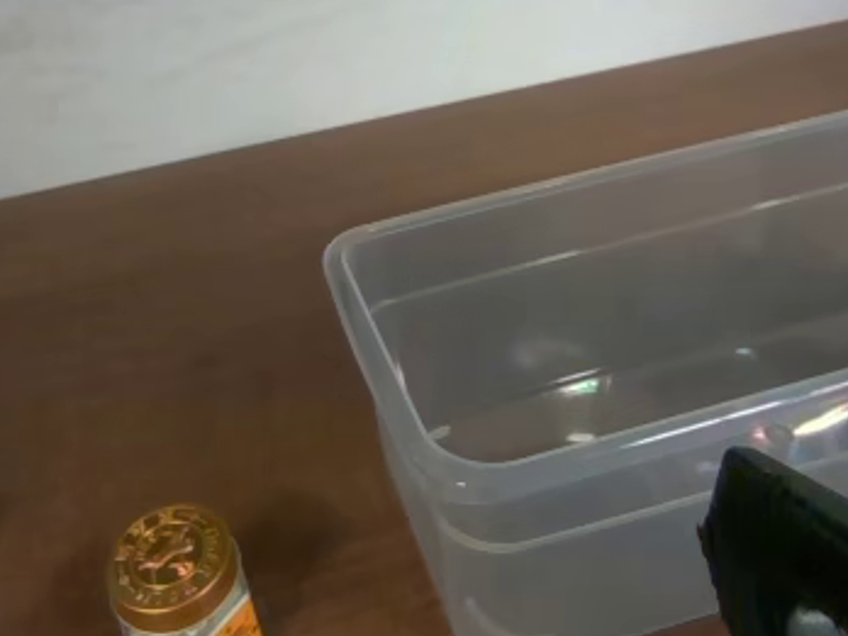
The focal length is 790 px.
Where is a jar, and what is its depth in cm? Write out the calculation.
Location: (181, 605)
Edge pixels: (112, 607), (241, 570)
Span in the image = sqrt((241 - 112)^2 + (607 - 570)^2) = 134 px
True span ≈ 3.9 cm
Distance = focal length * true span / span in the image = 790 * 3.9 / 134 = 23.0 cm
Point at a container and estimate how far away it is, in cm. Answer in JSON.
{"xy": [610, 315], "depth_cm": 33.9}
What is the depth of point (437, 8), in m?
0.619
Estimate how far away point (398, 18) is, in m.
0.615
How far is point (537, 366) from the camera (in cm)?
34.3
